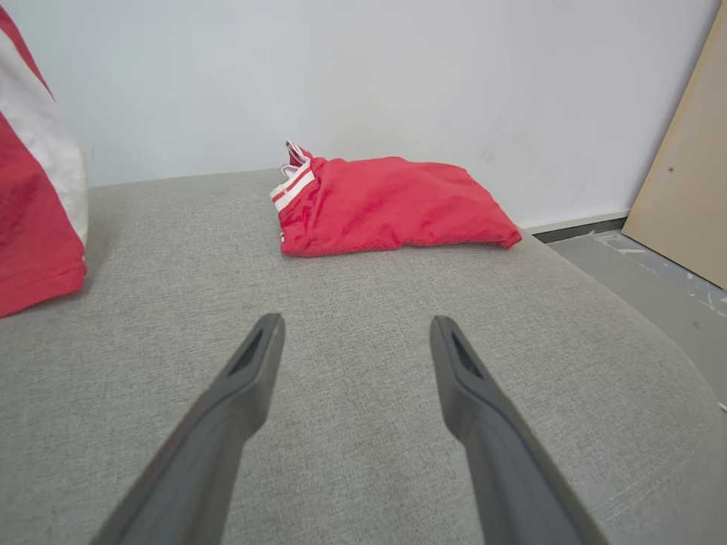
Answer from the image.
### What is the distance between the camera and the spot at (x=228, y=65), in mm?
The depth is 570 mm.

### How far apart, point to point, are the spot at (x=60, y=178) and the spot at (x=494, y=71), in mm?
Around 734 mm.

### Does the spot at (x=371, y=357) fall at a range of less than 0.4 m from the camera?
Yes.

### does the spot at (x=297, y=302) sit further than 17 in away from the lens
No.

